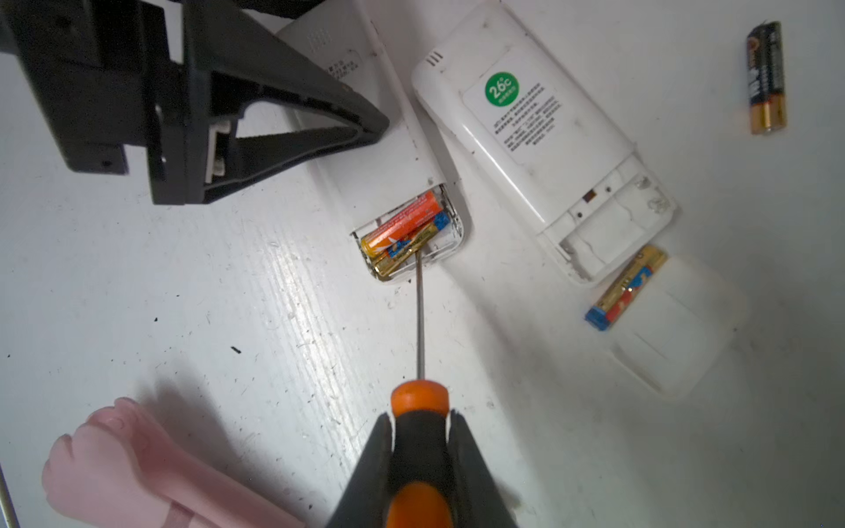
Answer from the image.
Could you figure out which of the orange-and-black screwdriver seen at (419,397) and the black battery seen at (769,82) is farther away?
The black battery.

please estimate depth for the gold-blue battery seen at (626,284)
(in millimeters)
133 mm.

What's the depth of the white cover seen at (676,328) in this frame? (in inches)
5 in.

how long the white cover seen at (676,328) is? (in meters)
0.06 m.

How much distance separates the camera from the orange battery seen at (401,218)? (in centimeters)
14 cm.

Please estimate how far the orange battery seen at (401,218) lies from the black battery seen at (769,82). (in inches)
7 in.

